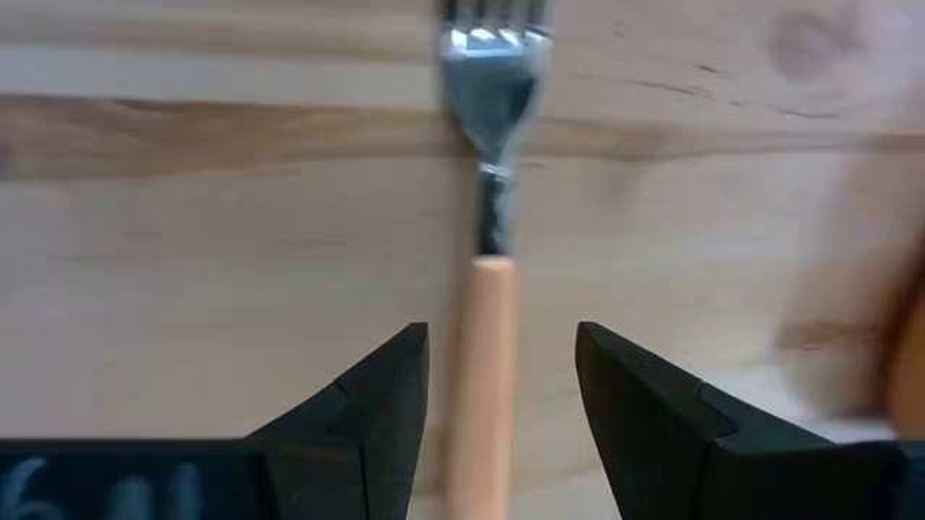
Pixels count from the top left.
I need to know whether the fork is less than 4.2 centimeters from the hand's fingertips.
=> Nope.
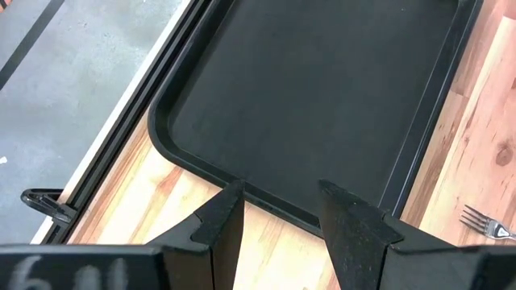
I need to know whether the fork is less than 73 centimeters from the hand's fingertips.
=> Yep.
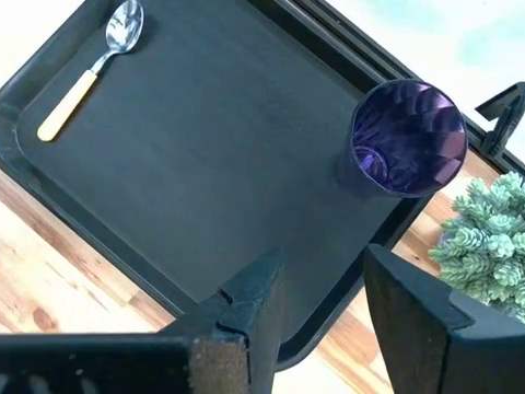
I need to know whether the plant is less than 60 centimeters from the hand's fingertips.
=> Yep.
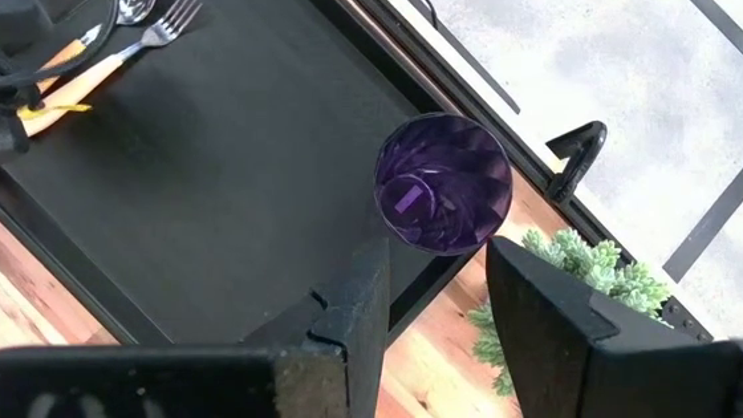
I need to know whether the fork is less than 20 centimeters from the hand's fingertips.
=> Nope.
